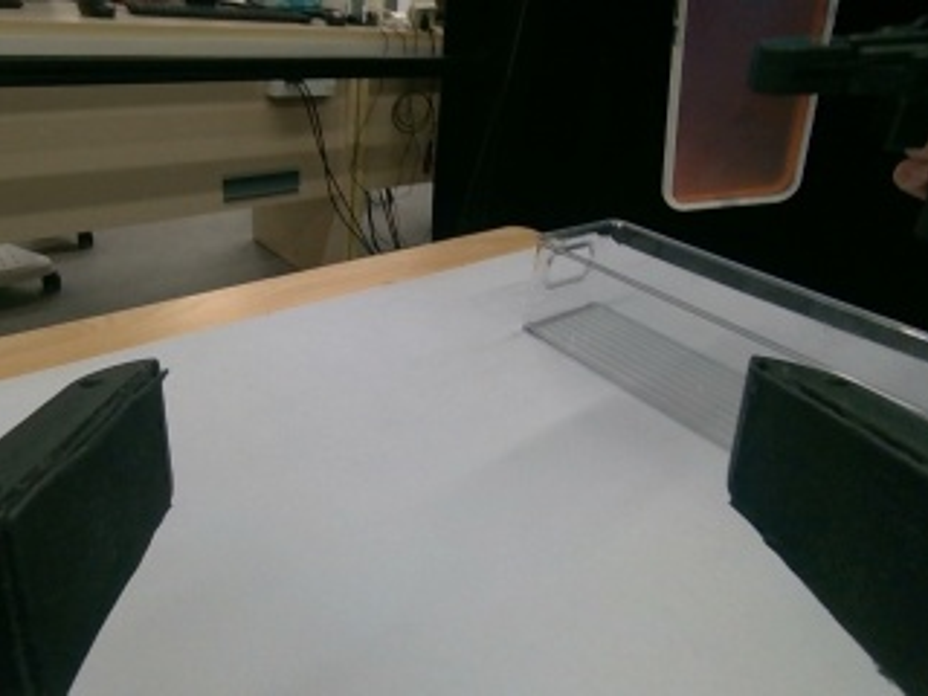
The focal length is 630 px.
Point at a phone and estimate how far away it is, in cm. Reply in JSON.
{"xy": [735, 129], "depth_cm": 35.1}
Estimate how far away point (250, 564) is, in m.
0.273
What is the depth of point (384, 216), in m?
2.068
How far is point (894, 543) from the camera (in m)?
0.069
